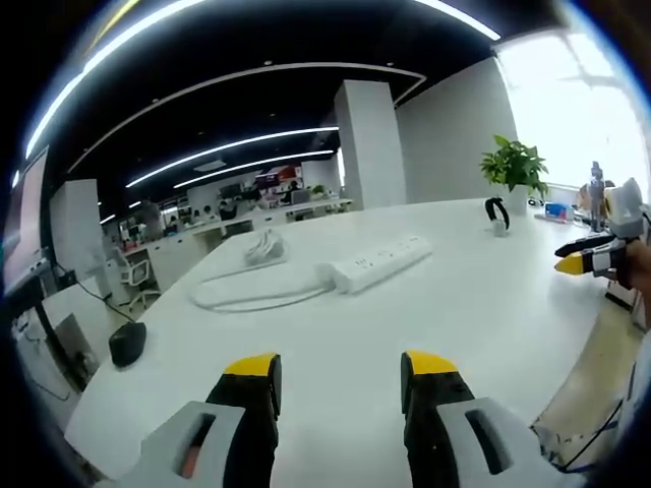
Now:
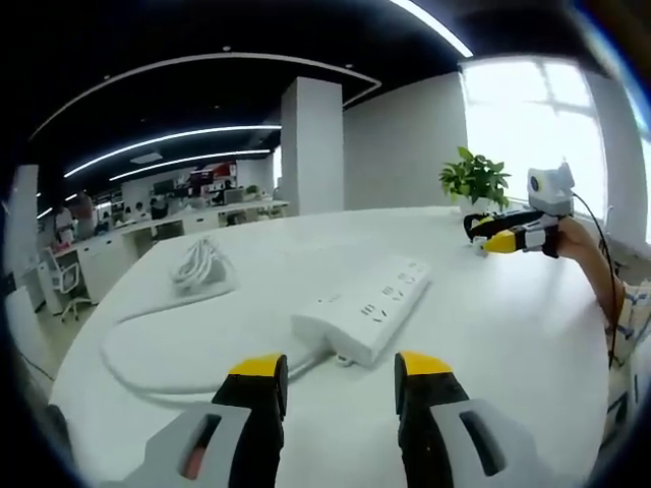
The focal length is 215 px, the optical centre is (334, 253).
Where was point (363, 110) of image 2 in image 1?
[414, 105]
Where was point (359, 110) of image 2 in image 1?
[410, 105]
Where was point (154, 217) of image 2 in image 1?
[223, 218]
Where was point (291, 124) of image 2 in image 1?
[347, 125]
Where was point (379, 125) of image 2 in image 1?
[431, 119]
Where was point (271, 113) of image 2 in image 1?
[326, 115]
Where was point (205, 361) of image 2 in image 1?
[263, 288]
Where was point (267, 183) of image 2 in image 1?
[333, 182]
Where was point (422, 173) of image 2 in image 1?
[476, 164]
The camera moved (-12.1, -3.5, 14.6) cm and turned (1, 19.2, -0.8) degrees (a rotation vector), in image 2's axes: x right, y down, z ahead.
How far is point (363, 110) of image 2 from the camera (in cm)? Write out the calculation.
In image 1: (414, 105)
Lens distortion: too large to triangulate
Depth by eye ≈ 306.4 cm
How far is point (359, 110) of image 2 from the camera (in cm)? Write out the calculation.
In image 1: (410, 105)
Lens distortion: too large to triangulate
Depth by eye ≈ 315.5 cm
